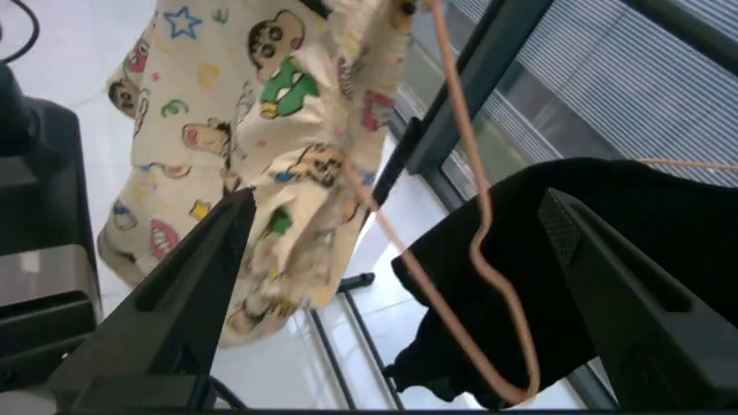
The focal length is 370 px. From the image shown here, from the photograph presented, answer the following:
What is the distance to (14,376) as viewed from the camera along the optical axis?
28.8cm

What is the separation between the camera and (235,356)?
1.019m

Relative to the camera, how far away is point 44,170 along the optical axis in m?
0.364

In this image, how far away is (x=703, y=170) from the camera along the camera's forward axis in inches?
38.87

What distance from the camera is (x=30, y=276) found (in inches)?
11.90

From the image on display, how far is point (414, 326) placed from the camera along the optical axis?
4.080 feet

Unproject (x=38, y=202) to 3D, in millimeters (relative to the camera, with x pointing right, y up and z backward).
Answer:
(-311, 6, -344)

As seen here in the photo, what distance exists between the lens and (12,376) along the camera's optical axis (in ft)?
0.940

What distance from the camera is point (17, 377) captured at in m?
0.289

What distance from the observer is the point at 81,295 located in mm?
311

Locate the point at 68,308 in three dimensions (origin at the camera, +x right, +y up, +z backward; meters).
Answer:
(-0.250, -0.083, -0.304)
